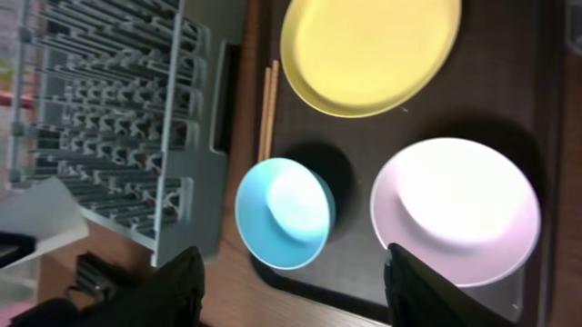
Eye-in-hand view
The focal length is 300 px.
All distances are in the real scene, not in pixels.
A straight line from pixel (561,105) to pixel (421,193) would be 13 centimetres long.
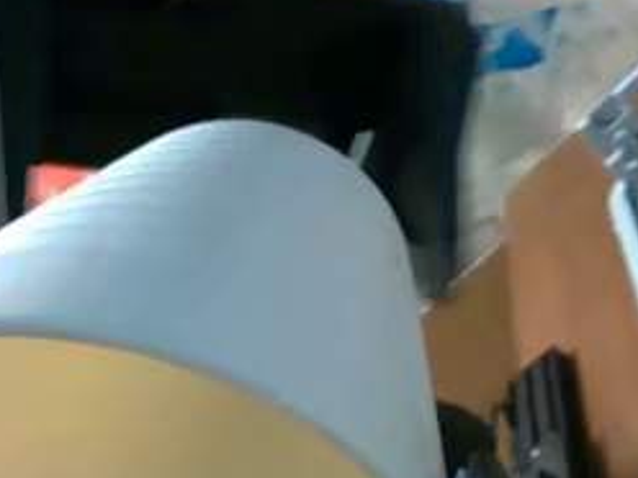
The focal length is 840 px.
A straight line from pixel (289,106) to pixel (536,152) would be 80 centimetres long.
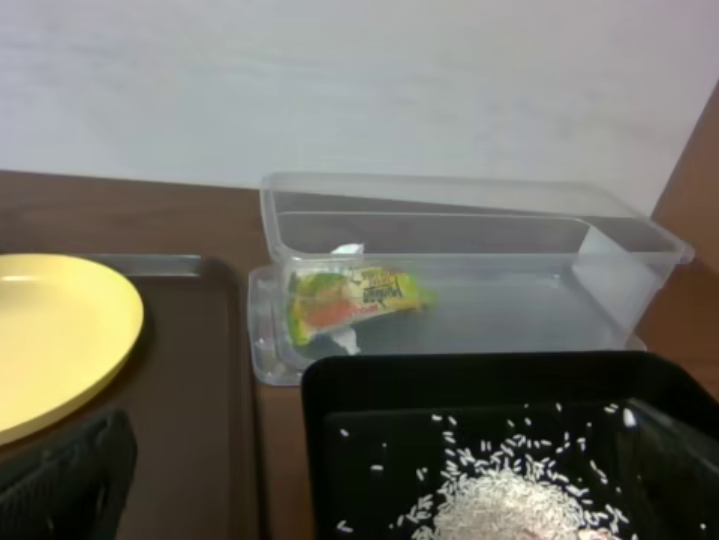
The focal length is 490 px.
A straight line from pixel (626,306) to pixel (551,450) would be 15 centimetres long.
